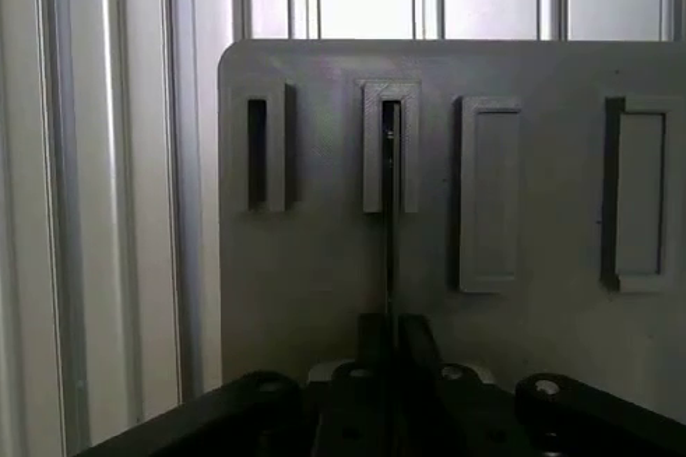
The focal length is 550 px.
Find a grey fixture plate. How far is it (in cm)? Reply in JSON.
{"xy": [303, 255], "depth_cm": 17.1}
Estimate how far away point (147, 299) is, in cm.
17.9
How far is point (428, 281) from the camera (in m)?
0.171
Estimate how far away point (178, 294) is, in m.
0.179
